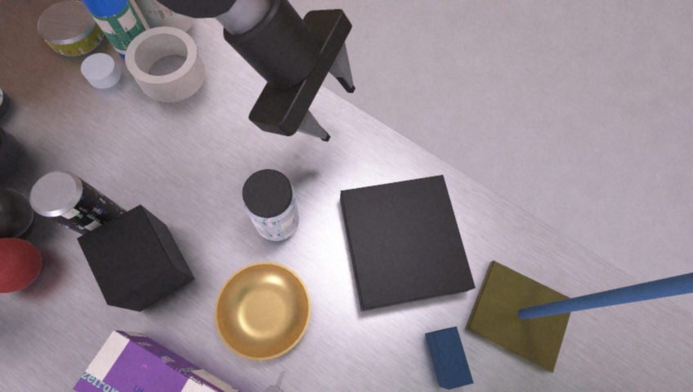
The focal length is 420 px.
### Does the cap near (100, 70) appear closer to the camera than point (462, 121) in this picture? (Y/N)
Y

### the box near (135, 260) or the can near (69, 28) nearer to camera
Reply in plain English.
Going with the box.

### From this vantage point, how far off is point (255, 289)? Round it. Reply in plain English.
Approximately 54 cm.

### Point (201, 68) is how far from the camera? Round it. Reply in plain English.
That's 64 cm.

### What is the distance between the camera and point (277, 41)? Round it. Reply in plain English.
Roughly 40 cm.

### Can you tell me which is farther away, point (672, 17) or point (504, 269)? Reply in plain English.
It would be point (672, 17).

### Find the depth of point (568, 40). Round it. Reply in plain English.
The depth is 166 cm.

